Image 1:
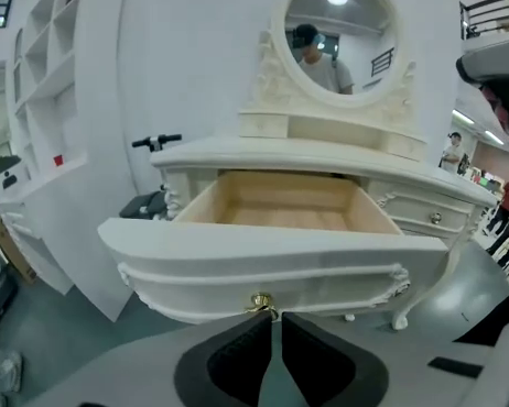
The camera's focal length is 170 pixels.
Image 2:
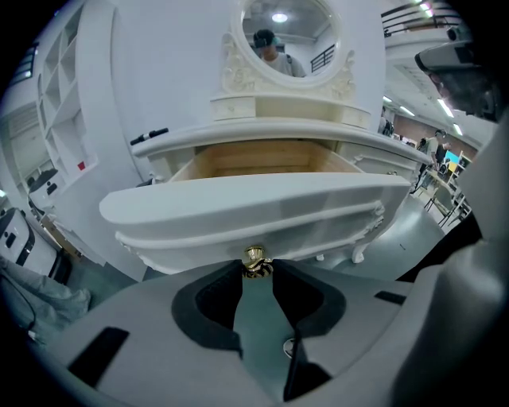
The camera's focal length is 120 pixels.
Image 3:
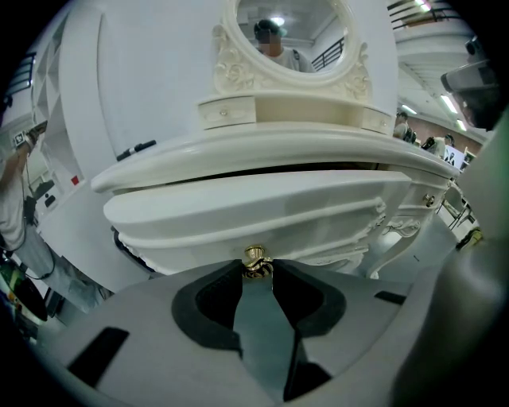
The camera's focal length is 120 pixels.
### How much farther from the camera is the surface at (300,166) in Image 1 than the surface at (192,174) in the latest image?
202 mm.

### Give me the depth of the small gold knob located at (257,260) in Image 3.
96 mm.

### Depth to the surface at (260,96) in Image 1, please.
596 mm.

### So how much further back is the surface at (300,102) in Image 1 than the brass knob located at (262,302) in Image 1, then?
486 mm.

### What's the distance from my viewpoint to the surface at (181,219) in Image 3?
78 mm.

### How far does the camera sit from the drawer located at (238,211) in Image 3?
82 mm.

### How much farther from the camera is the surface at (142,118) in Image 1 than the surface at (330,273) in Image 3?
651 mm.

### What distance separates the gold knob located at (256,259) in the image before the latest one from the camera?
97 mm.

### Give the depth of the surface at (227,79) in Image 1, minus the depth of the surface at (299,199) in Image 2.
519 mm.

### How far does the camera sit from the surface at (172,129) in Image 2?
498 mm.

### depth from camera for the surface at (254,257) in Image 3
99 mm.

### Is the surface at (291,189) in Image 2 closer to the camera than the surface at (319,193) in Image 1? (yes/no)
Yes.

